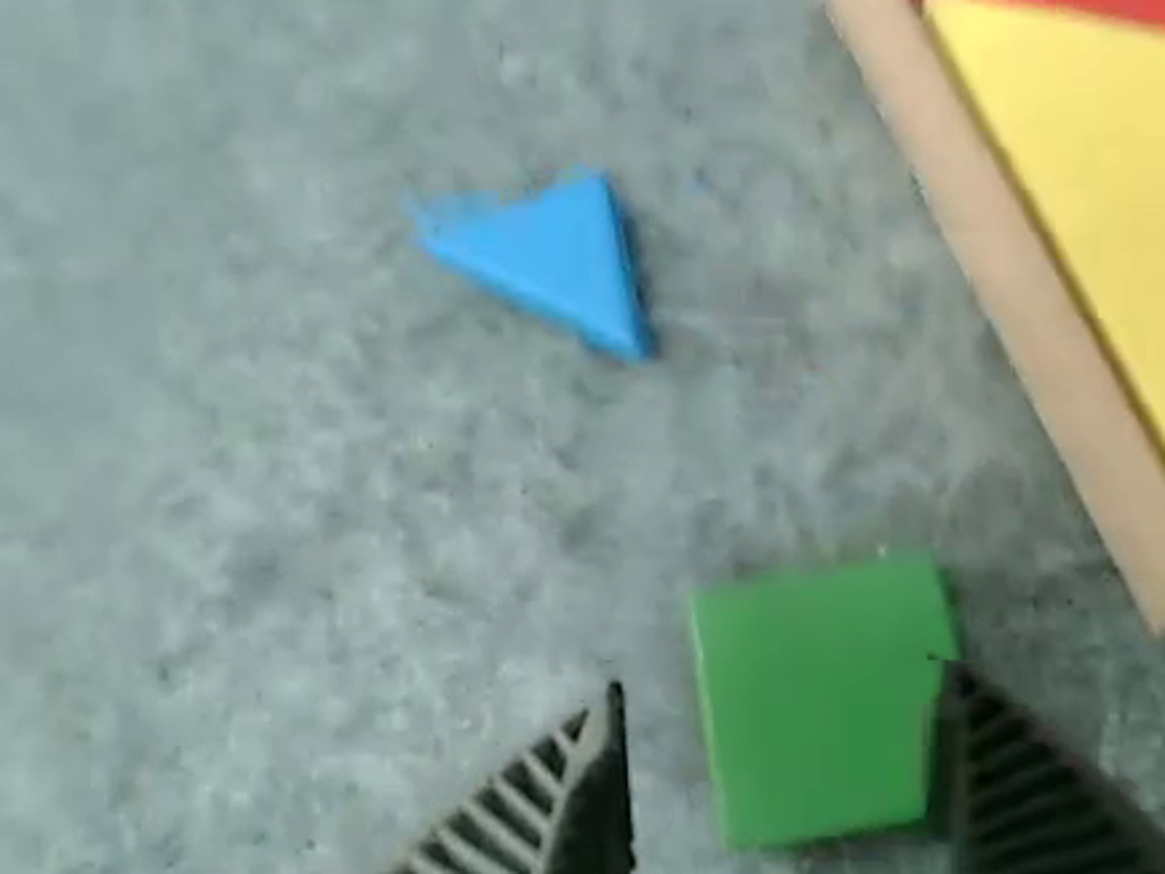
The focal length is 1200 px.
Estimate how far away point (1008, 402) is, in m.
0.18
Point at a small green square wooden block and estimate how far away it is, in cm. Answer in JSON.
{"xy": [818, 664], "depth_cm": 16.2}
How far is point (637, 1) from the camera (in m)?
0.22
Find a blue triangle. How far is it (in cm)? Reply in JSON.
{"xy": [551, 252], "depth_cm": 19.3}
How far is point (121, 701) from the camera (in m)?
0.20
